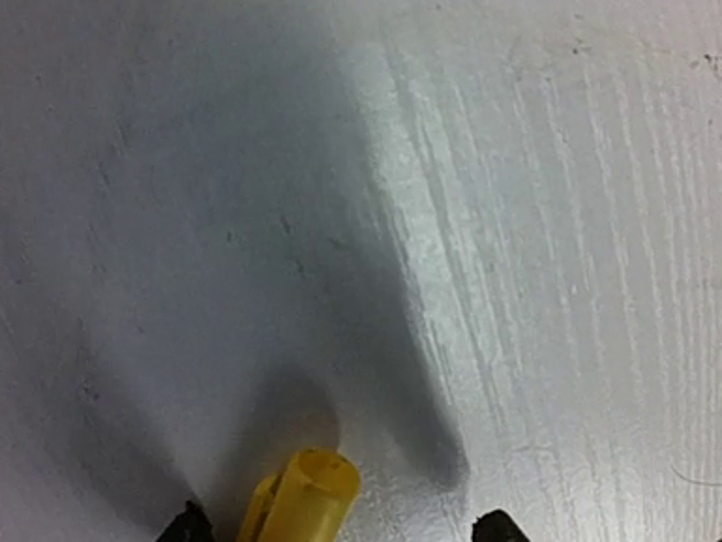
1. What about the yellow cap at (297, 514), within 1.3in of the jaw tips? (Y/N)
Y.
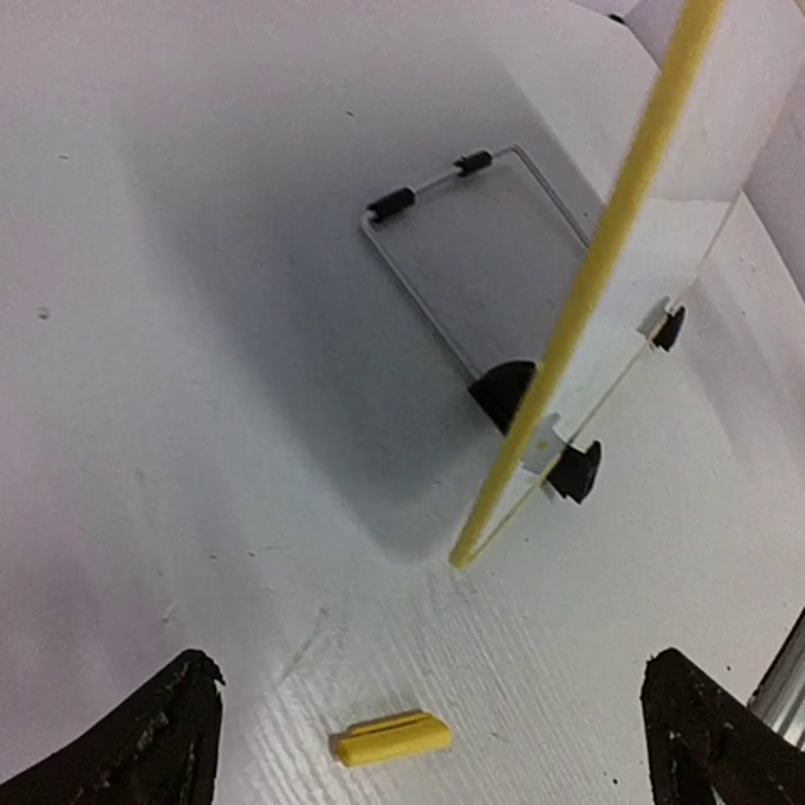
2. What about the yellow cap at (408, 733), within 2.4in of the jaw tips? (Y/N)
N.
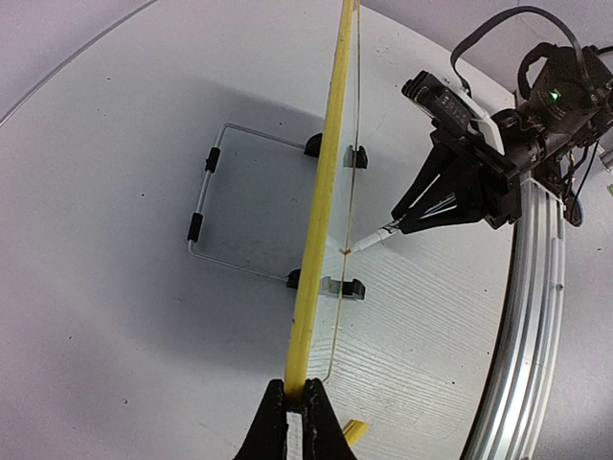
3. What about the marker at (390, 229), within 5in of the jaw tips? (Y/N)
N.
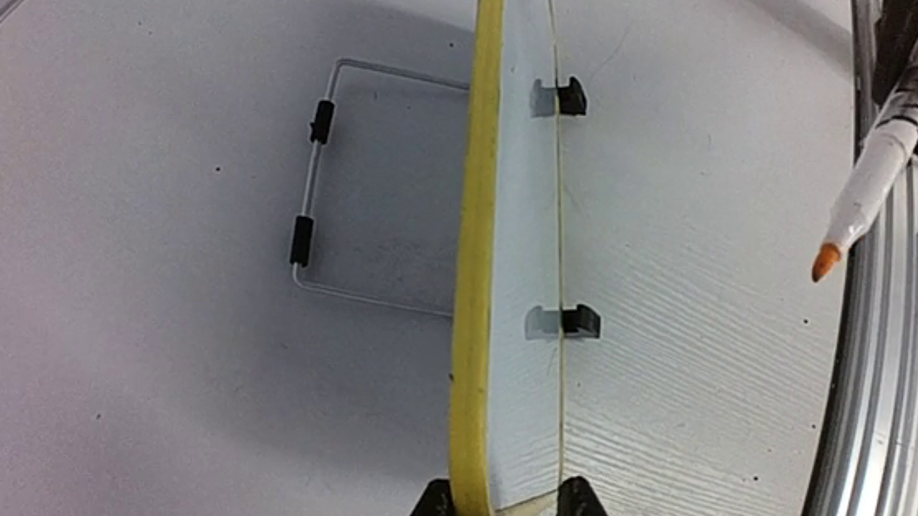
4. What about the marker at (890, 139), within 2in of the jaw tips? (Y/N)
N.
